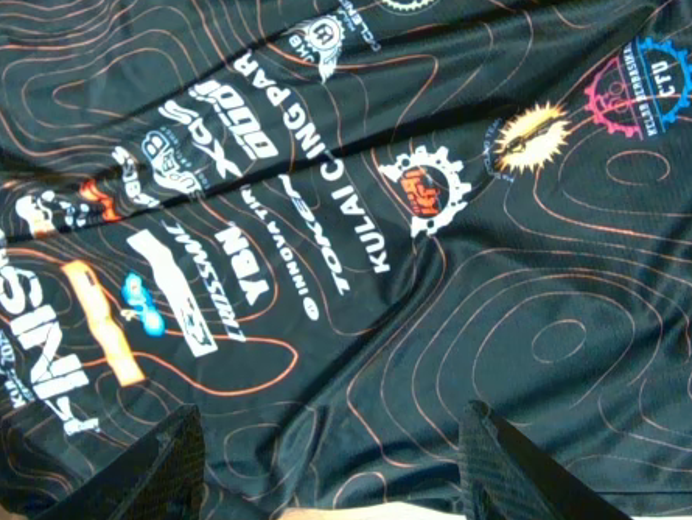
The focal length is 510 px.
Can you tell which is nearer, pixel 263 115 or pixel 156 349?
pixel 263 115

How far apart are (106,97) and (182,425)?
11.79 inches

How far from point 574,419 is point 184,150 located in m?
0.275

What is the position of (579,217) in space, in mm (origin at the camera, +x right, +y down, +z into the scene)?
(115, -21, 252)

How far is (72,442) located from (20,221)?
190mm

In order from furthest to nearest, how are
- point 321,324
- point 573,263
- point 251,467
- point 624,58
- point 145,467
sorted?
1. point 251,467
2. point 321,324
3. point 573,263
4. point 624,58
5. point 145,467

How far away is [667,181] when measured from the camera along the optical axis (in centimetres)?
23.7

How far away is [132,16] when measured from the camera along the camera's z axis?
298 mm

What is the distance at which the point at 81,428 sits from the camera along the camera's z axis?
410 millimetres

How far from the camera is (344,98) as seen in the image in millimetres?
272

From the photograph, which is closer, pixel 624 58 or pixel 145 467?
pixel 145 467

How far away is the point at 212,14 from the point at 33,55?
0.142 m

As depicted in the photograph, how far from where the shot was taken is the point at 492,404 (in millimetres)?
293

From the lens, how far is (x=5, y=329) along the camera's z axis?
1.339 ft

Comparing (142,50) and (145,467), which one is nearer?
(145,467)

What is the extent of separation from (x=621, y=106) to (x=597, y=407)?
0.154 meters

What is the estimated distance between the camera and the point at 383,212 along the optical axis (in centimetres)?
28.1

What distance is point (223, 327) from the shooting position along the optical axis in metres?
0.337

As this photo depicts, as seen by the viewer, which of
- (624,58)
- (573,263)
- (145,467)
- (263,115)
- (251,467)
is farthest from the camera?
(251,467)

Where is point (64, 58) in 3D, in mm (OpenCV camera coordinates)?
(-184, -132, 321)

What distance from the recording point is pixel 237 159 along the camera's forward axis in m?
0.301

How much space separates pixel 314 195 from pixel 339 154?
0.027 meters

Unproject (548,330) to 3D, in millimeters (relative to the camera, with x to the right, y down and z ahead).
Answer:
(107, 38, 272)
